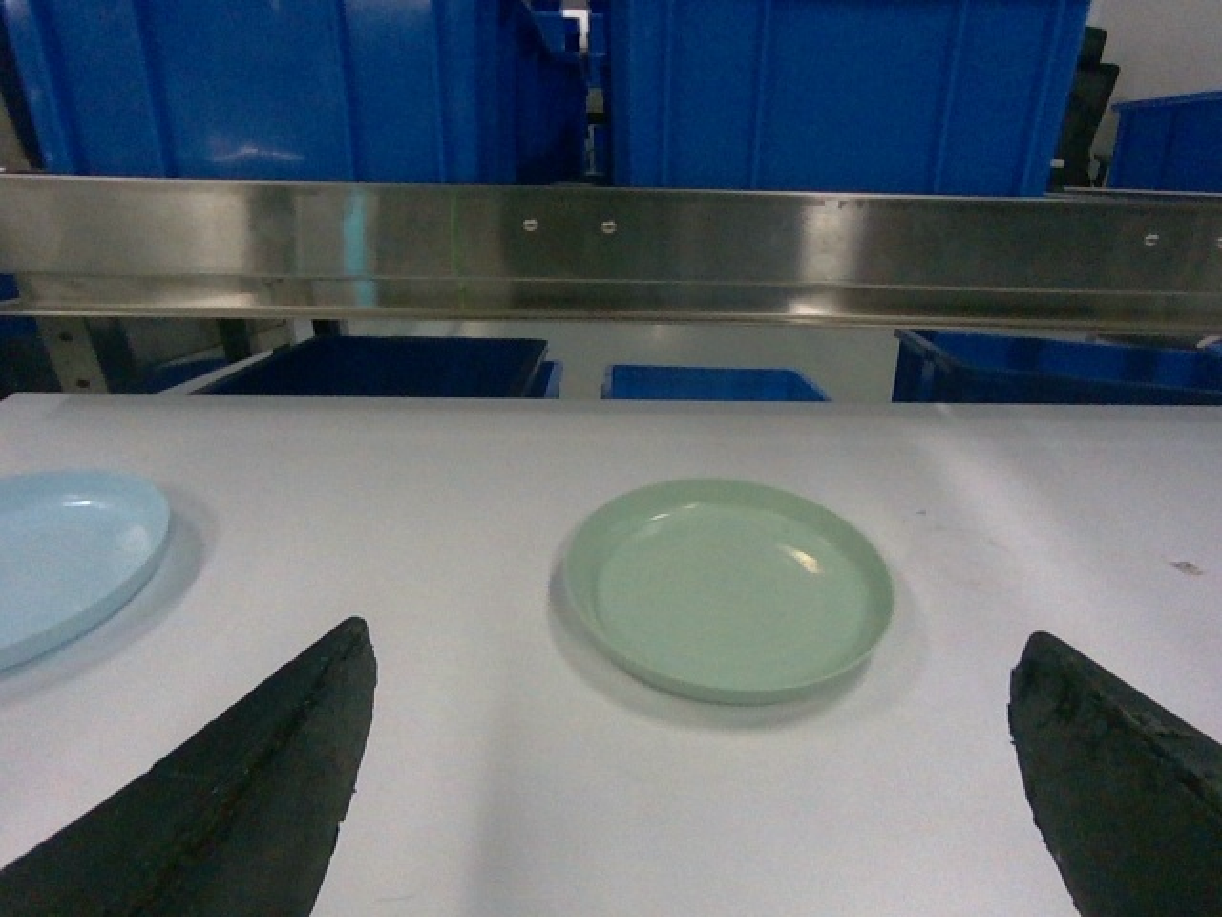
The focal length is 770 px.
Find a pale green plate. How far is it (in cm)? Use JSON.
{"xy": [726, 587], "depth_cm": 44.6}
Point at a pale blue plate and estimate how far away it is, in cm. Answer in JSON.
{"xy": [58, 558], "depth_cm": 44.9}
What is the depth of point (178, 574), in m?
0.45
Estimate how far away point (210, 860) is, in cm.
6.6
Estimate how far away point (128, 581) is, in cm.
41.2
